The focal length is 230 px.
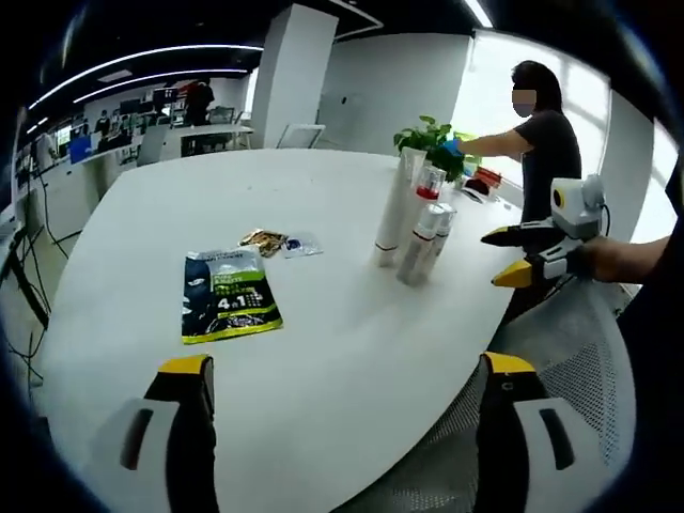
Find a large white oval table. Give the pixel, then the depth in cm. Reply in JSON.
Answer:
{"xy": [321, 321], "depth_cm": 25.4}

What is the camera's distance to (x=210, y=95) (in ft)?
9.045

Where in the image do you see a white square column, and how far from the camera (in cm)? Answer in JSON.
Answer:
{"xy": [291, 75], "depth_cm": 209.6}

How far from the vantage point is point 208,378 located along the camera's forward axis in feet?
0.267

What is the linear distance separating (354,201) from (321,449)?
550 mm

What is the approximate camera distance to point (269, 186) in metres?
0.576

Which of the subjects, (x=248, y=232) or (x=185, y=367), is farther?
(x=248, y=232)

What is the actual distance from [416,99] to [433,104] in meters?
0.244

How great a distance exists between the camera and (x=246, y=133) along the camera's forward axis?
208.8 cm

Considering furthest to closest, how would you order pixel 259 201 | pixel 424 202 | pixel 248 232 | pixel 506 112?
pixel 506 112 > pixel 259 201 > pixel 248 232 > pixel 424 202

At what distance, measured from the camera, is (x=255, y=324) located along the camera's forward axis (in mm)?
227

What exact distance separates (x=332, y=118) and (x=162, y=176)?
10.876ft

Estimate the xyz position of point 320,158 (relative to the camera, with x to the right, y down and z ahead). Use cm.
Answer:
(-13.1, -46.6, 101.0)

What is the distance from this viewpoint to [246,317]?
229 mm

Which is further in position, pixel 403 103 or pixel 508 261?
pixel 403 103

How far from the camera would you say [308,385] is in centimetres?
18.5

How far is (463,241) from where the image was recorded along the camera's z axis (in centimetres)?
54.0

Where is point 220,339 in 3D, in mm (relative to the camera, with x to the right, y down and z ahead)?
(-133, 88, 200)

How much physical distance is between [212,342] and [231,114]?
4067 millimetres
